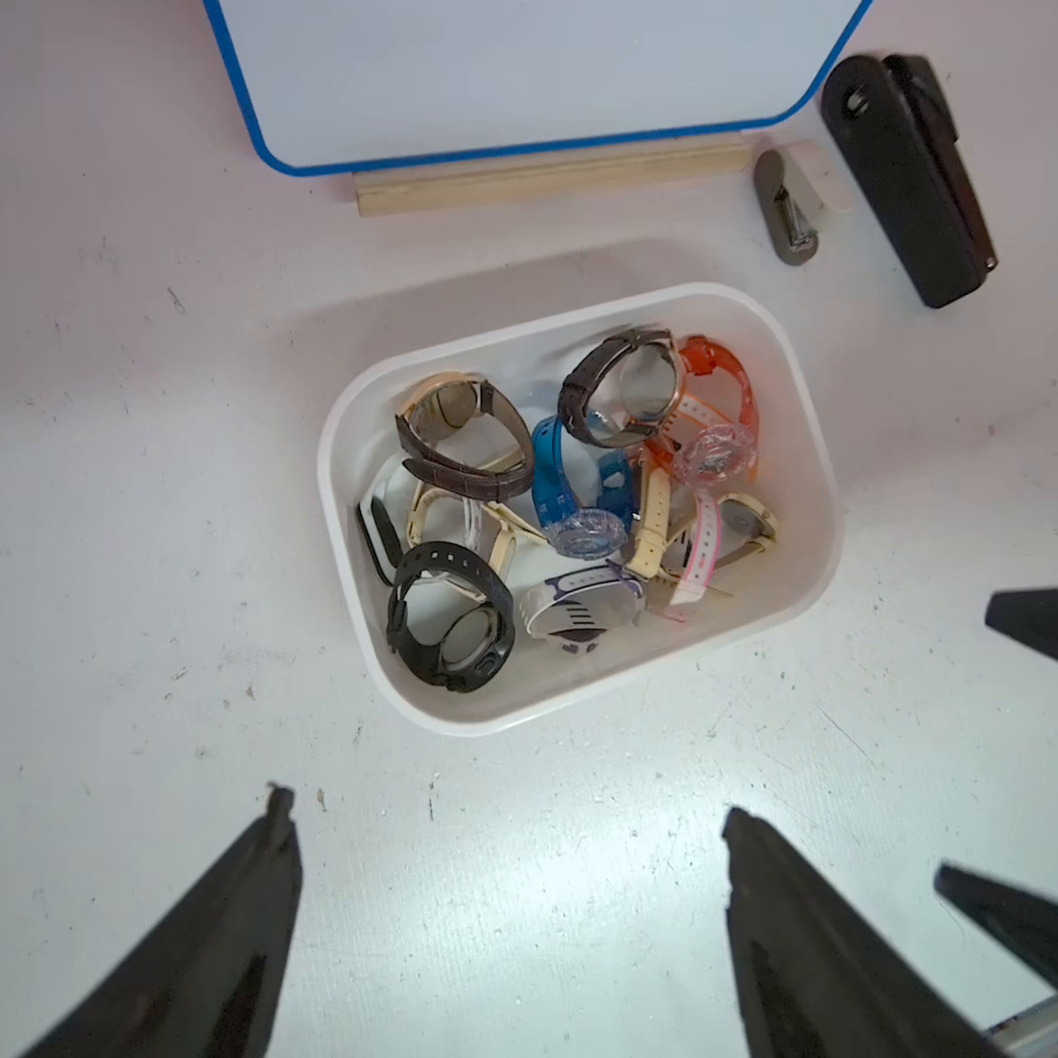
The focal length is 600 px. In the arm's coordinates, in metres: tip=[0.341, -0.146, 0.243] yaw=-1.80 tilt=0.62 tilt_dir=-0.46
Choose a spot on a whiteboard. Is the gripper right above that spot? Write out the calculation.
Whiteboard: pixel (527, 60)
Spot straight below the gripper: (435, 678)
Gap right in the image ≈ 0.033 m
Gap up in the image ≈ 0.262 m
Image right, in the arm's axes = (cos(yaw), sin(yaw)) = (cos(-1.80), sin(-1.80)) = (-0.227, -0.974)
Image up, in the arm's axes = (-sin(yaw), cos(yaw)) = (0.974, -0.227)
Move = gap right × image right + gap up × image up = 0.033 × (-0.227, -0.974) + 0.262 × (0.974, -0.227) = (0.248, -0.092) m
Goal = tip + move = (0.341, -0.146) + (0.248, -0.092) = (0.589, -0.238) m
Distance to move = √(0.248² + (-0.092)²) = 0.265 m
Lined up (within 0.02 m)? 0.265 ≥ 0.02, so no
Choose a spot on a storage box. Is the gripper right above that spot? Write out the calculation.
Storage box: pixel (518, 714)
Spot straight below the gripper: (435, 678)
Gap right in the image ≈ 0.035 m
Gap up in the image ≈ -0.010 m
Image right, in the arm's axes = (cos(yaw), sin(yaw)) = (cos(-1.80), sin(-1.80)) = (-0.227, -0.974)
Image up, in the arm's axes = (-sin(yaw), cos(yaw)) = (0.974, -0.227)
Move = gap right × image right + gap up × image up = 0.035 × (-0.227, -0.974) + (-0.010) × (0.974, -0.227) = (-0.018, -0.032) m
Goal = tip + move = (0.341, -0.146) + (-0.018, -0.032) = (0.323, -0.178) m
Distance to move = √((-0.018)² + (-0.032)²) = 0.037 m
Lined up (within 0.02 m)? 0.037 ≥ 0.02, so no
